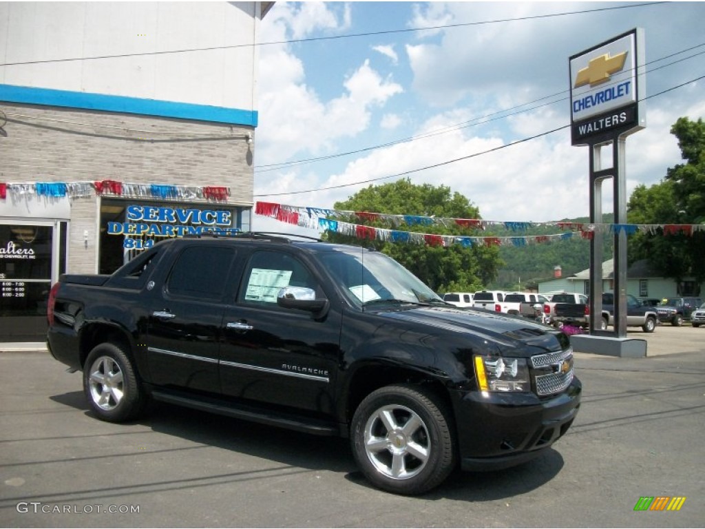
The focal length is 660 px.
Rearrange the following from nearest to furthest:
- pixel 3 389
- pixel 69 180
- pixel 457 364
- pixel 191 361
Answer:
pixel 457 364, pixel 191 361, pixel 3 389, pixel 69 180

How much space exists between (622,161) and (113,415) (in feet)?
43.9

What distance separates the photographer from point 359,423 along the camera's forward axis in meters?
4.93

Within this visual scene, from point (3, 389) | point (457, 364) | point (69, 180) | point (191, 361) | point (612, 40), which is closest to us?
point (457, 364)

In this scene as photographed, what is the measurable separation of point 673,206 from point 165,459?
4549 cm

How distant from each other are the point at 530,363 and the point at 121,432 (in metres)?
3.94

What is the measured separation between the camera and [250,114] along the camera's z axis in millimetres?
14320

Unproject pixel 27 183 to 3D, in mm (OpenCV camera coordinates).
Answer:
(-6203, -1546, 12539)

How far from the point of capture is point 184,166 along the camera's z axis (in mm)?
13938

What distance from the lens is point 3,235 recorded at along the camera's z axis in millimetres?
12484

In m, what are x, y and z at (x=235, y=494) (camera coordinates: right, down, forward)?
(-0.83, 1.63, 4.65)

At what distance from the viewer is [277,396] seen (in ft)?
17.6

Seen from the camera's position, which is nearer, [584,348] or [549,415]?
[549,415]

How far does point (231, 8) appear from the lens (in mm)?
14320

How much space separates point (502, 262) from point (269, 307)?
5465cm

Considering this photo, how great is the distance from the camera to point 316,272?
5512 millimetres

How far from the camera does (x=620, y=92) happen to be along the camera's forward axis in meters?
15.5

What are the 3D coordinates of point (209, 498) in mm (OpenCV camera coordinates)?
(-995, 1628, 4570)

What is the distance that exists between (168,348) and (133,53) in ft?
31.3

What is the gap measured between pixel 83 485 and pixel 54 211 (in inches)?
362

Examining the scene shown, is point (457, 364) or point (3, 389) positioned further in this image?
point (3, 389)

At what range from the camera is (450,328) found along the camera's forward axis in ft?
15.9
